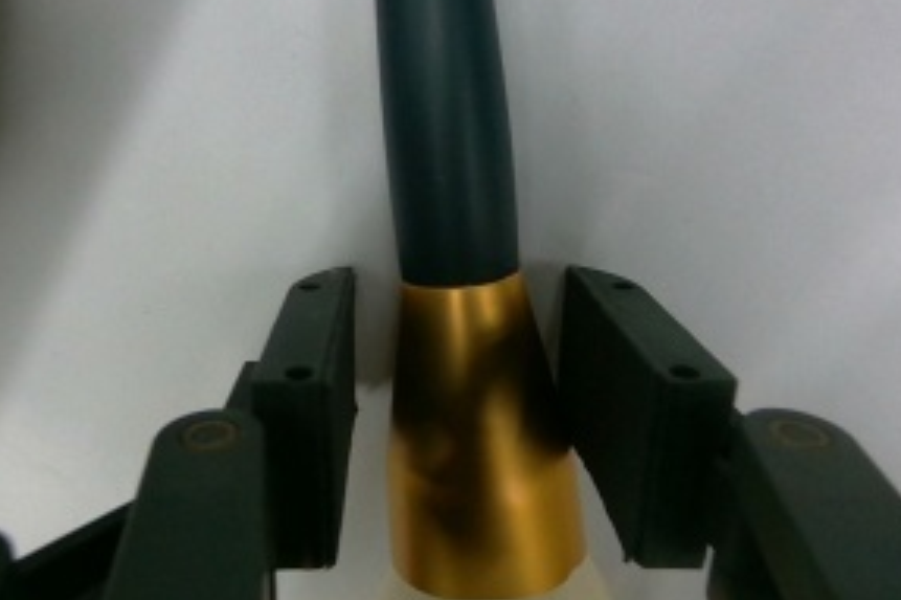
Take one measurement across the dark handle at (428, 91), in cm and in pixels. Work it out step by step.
Actual span ≈ 1.4 cm
Edge pixels: (384, 96), (503, 85)
Apparent span = sqrt((503 - 384)^2 + (96 - 85)^2) = 120 px
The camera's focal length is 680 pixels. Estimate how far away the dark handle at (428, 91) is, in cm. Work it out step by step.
Distance from the camera = focal length * actual span / apparent span = 680 * 1.4 / 120 = 7.9 cm
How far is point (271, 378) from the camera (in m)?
0.07
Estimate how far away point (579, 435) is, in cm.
8.7
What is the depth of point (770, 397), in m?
0.11
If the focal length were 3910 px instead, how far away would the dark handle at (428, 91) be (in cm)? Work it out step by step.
Distance from the camera = focal length * actual span / apparent span = 3910 * 1.4 / 120 = 45.6 cm
